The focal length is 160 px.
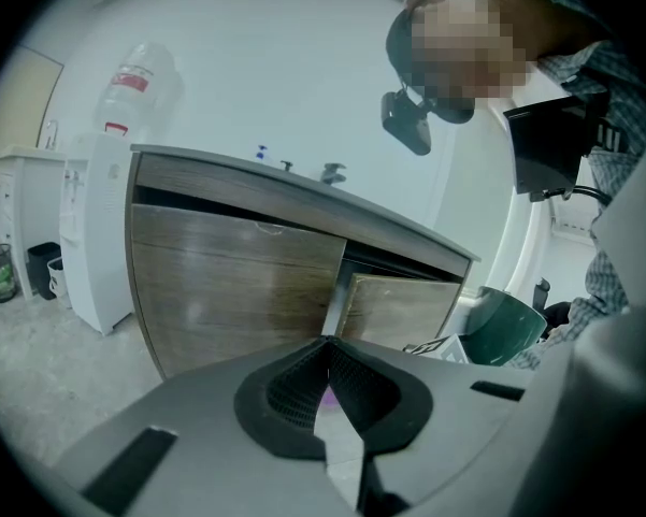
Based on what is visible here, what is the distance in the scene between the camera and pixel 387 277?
274 millimetres

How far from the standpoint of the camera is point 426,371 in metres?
0.064

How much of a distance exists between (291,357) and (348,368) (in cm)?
3.3

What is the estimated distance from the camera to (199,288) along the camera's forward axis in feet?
0.757

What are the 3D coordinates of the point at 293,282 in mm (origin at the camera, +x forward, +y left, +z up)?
(270, 49, -40)

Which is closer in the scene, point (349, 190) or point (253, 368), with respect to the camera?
point (253, 368)

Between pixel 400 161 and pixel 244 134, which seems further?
pixel 400 161

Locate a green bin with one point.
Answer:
[505, 326]

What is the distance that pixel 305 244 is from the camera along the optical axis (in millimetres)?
256

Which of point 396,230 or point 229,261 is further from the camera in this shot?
point 396,230

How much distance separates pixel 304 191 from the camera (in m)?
0.229

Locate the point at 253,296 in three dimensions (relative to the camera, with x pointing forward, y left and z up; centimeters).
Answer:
(25.9, 11.8, -6.4)

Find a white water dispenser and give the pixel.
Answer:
(103,229)

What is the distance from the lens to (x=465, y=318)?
1321mm

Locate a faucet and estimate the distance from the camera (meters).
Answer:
(333, 175), 0.537 meters

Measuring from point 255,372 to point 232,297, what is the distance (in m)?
0.221

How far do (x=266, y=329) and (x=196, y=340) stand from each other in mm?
149

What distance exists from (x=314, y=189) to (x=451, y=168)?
1.144 meters

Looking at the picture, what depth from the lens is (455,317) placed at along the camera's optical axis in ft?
4.149

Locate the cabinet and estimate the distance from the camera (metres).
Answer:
(232, 283), 0.244 metres

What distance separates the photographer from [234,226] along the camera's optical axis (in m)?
0.221
